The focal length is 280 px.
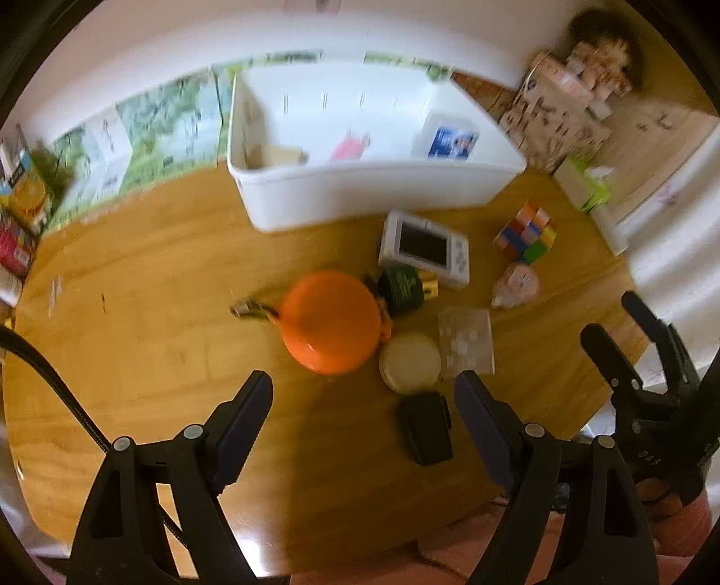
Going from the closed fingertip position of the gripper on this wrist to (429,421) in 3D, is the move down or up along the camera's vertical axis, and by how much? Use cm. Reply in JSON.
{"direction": "down", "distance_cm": 5.6}

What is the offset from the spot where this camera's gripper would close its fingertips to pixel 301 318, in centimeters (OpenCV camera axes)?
(-4.0, -2.3, 5.1)

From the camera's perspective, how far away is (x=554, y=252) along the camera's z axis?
326mm

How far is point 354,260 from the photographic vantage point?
258 mm

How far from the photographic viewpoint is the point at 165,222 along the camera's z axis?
0.239 metres

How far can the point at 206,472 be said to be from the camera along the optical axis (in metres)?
0.057

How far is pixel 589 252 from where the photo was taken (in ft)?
1.163

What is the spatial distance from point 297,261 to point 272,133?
207 millimetres

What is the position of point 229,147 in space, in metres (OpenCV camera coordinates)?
(-0.104, -0.121, 0.176)

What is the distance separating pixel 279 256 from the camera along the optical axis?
0.809 ft

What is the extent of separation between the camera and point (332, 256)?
10.09 inches

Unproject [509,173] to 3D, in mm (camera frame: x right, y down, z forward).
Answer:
(164, -141, 251)

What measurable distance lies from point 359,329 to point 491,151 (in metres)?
0.289

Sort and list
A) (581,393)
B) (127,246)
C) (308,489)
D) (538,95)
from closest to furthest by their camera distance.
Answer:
(308,489) < (127,246) < (581,393) < (538,95)

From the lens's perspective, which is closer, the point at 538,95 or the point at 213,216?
the point at 213,216

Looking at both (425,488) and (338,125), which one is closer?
(425,488)

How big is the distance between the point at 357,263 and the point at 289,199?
87 mm

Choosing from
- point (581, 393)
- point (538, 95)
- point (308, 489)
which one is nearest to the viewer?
point (308, 489)

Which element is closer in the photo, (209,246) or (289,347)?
(289,347)

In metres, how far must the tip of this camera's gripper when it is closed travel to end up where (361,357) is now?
0.061

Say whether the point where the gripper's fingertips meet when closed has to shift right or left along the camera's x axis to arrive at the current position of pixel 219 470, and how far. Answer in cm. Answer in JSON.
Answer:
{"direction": "left", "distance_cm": 3.9}

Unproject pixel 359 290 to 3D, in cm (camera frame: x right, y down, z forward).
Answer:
(-0.1, -0.8, 20.4)

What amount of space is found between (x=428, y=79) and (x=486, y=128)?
149 millimetres

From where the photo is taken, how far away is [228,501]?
6.26 inches

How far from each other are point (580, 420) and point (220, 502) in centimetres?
39.1

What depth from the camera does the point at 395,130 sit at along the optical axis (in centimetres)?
35.3

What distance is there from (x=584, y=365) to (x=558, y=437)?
4.24 inches
